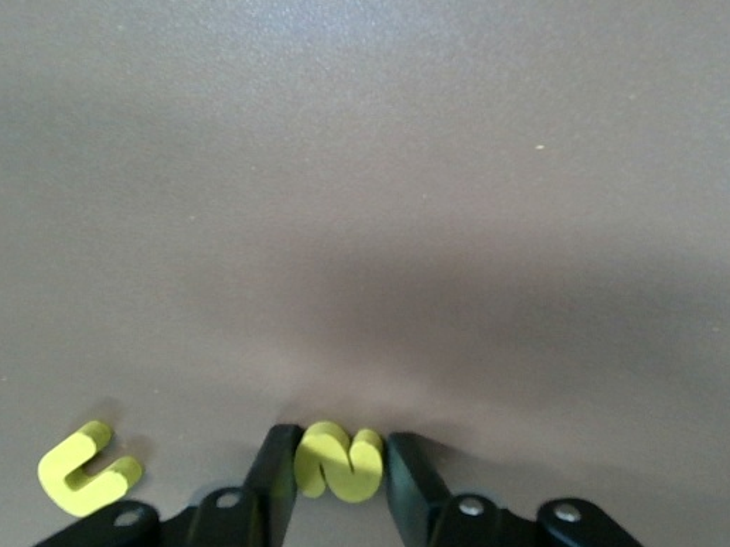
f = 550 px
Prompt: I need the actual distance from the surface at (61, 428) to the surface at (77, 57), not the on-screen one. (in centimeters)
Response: ~10.8 centimeters

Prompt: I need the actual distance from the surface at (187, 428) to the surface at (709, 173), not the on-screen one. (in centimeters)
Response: ~15.7 centimeters

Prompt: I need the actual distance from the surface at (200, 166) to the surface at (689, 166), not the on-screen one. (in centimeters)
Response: ~12.3 centimeters

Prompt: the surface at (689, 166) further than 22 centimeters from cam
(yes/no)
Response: no

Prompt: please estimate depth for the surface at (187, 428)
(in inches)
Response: It's roughly 6.4 inches from the lens.

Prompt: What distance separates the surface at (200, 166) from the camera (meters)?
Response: I'd estimate 0.145 meters.

